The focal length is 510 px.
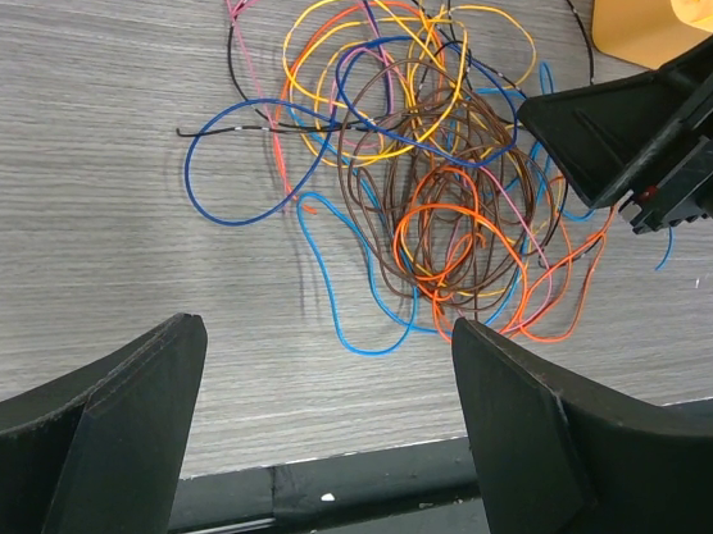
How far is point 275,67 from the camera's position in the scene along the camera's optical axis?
0.878ft

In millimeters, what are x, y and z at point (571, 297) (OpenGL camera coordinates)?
(150, -21, -355)

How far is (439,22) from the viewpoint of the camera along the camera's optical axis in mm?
301

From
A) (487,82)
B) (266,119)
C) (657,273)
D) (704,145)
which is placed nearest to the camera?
(704,145)

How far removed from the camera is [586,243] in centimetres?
35.7

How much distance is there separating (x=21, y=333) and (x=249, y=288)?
0.358 ft

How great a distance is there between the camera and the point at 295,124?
27.3cm

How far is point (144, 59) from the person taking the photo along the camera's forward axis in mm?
242

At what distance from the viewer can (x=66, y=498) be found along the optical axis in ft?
0.234

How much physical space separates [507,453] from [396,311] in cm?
19.9

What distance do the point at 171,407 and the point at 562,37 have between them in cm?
34.4

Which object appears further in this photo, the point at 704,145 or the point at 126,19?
the point at 126,19

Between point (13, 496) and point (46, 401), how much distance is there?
2.4 centimetres

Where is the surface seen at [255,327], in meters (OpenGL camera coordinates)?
(-0.055, -0.033, -0.271)

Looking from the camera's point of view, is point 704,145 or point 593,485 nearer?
point 593,485

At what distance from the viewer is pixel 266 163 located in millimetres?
268

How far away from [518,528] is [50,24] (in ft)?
0.886

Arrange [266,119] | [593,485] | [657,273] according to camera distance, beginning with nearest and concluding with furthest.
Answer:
1. [593,485]
2. [266,119]
3. [657,273]

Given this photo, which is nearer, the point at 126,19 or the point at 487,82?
the point at 126,19

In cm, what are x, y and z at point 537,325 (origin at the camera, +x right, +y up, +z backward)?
(12.3, -4.0, -34.5)

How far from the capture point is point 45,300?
0.758 feet

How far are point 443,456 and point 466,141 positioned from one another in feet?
0.676

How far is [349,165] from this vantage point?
28.7 cm
